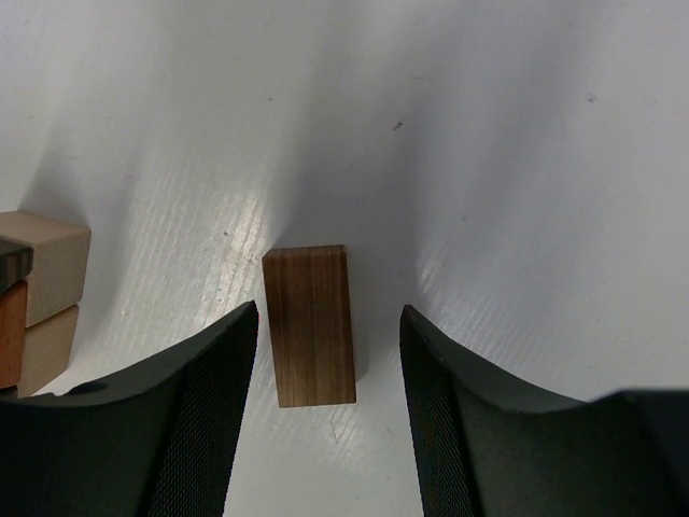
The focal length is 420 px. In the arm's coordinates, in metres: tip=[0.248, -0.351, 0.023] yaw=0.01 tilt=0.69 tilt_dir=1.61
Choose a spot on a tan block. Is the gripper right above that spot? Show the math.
Tan block: pixel (48, 338)
Going straight down, the gripper lands at: (326, 309)
Offset right in the picture ≈ -0.101 m
Offset up in the picture ≈ -0.012 m
Picture right, in the arm's axes = (cos(yaw), sin(yaw)) = (cos(0.01), sin(0.01)) = (1.000, 0.010)
Picture up, in the arm's axes = (-sin(yaw), cos(yaw)) = (-0.010, 1.000)
Move = offset right × picture right + offset up × picture up = -0.101 × (1.000, 0.010) + (-0.012) × (-0.010, 1.000) = (-0.101, -0.013) m
New position = tip + move = (0.248, -0.351) + (-0.101, -0.013) = (0.147, -0.364) m
Distance to move = √((-0.101)² + (-0.013)²) = 0.102 m
Lined up (within 0.02 m)? 0.102 ≥ 0.02, so no
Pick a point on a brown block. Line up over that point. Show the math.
Brown block: pixel (307, 285)
Going straight down, the gripper lands at: (326, 309)
Offset right in the picture ≈ -0.007 m
Offset up in the picture ≈ 0.009 m
Picture right, in the arm's axes = (cos(yaw), sin(yaw)) = (cos(0.01), sin(0.01)) = (1.000, 0.010)
Picture up, in the arm's axes = (-sin(yaw), cos(yaw)) = (-0.010, 1.000)
Move = offset right × picture right + offset up × picture up = -0.007 × (1.000, 0.010) + 0.009 × (-0.010, 1.000) = (-0.007, 0.009) m
New position = tip + move = (0.248, -0.351) + (-0.007, 0.009) = (0.241, -0.342) m
Distance to move = √((-0.007)² + 0.009²) = 0.011 m
Already lined up (within 0.02 m)? 0.011 < 0.02, so yes
